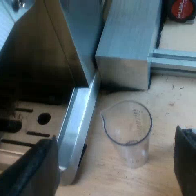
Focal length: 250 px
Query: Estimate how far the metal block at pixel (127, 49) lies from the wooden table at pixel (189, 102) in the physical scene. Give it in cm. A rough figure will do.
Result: 13 centimeters
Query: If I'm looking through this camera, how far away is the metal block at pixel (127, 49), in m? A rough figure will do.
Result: 0.36 meters
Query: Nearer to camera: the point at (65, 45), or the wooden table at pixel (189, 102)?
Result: The point at (65, 45)
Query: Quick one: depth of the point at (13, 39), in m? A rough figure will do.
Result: 0.32 meters
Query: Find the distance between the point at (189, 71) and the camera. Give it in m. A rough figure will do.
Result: 0.40 meters
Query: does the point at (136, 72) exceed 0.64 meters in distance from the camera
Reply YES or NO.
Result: NO
